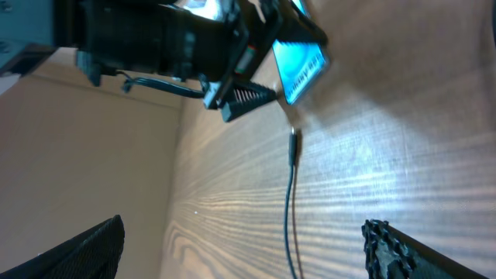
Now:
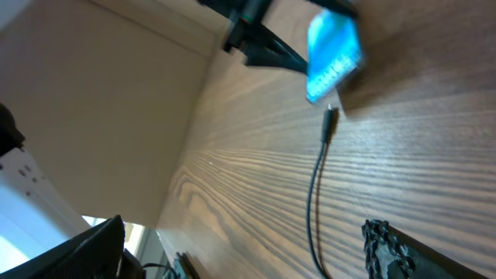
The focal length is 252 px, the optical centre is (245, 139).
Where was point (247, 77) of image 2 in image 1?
[215, 121]
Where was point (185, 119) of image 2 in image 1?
[167, 172]
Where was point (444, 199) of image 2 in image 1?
[386, 207]
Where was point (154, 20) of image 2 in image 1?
[121, 85]
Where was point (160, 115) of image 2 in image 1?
[141, 173]
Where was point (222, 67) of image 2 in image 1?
[192, 116]
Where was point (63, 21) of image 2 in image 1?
[31, 104]
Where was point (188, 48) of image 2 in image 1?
[158, 104]
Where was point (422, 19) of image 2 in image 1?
[336, 51]
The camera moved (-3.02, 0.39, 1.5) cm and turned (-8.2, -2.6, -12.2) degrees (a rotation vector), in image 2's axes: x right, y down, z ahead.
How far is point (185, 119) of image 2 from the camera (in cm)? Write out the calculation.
In image 1: (167, 172)
Lens distortion: small
With the camera's turn undone = (167, 172) rotated by (8.2, 2.6, 12.2) degrees = (178, 120)
Shift in x = 178 - 185 = -7 px, too small to triangulate
Depth by eye ≈ 93.7 cm
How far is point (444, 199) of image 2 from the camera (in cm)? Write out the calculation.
In image 1: (386, 207)
Lens distortion: small
With the camera's turn undone = (386, 207) rotated by (8.2, 2.6, 12.2) degrees = (382, 200)
Shift in x = 382 - 444 = -62 px
Pixels from centre = 382 - 245 = 137 px
Depth = (focal length × move right - pixels from centre × move ahead) / shift = (252 × (-3.02) - 137 × 1.5) / (-62) = (-761.04 - 205.5) / (-62) = -966.54 / (-62) = 15.6 cm
